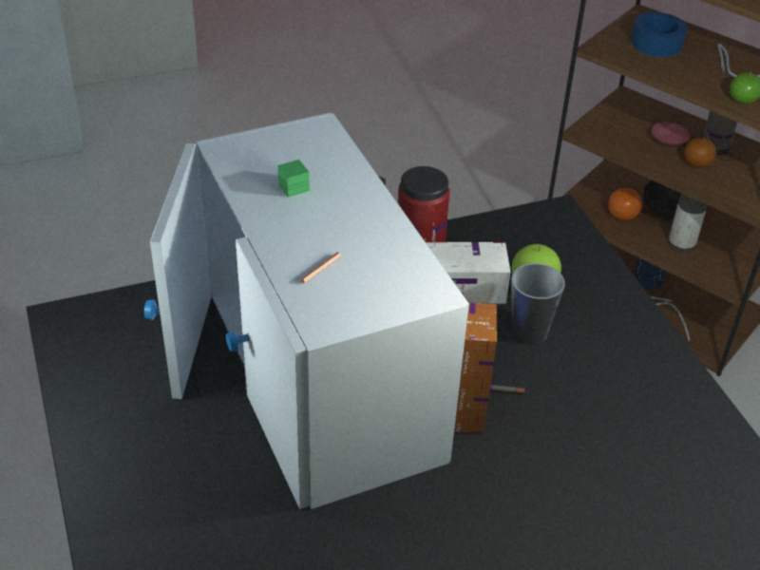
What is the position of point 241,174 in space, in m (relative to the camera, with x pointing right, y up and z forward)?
(-0.187, 0.150, 1.506)

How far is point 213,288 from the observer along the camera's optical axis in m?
1.74

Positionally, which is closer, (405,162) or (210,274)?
(210,274)

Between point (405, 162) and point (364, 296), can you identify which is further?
point (405, 162)

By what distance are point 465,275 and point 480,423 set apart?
269 mm

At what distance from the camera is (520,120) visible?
11.558 feet

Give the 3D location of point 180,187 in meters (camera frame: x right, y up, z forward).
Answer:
(-0.266, 0.130, 1.483)

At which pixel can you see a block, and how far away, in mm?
(294, 178), 1456 mm

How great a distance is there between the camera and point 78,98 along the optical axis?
353.7 cm

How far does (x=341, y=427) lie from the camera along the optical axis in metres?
1.38

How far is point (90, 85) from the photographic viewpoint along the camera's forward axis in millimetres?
3592

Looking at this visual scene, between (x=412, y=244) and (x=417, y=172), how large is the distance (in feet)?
1.31

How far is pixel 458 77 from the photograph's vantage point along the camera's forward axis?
369.9 cm

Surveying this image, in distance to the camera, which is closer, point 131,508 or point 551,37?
point 131,508

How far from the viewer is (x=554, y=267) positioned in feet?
5.74

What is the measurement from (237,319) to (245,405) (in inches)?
6.77

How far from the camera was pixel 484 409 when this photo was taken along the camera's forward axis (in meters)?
1.53

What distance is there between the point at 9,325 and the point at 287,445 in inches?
61.97
